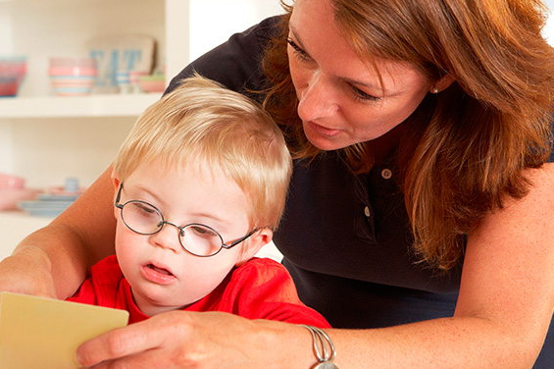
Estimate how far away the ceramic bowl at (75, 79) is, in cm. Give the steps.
Edges: (48, 75), (96, 75)
Physical size ≈ 19.0 cm
Apparent size = 96 - 48 = 48 px
Focal length ≈ 760 px
Depth = focal length * physical size / apparent size = 760 * 19.0 / 48 = 300.8 cm
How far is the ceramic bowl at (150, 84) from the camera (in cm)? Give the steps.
Edges: (138, 84), (165, 84)
Physical size ≈ 9.5 cm
Apparent size = 165 - 138 = 27 px
Depth = focal length * physical size / apparent size = 760 * 9.5 / 27 = 267.4 cm
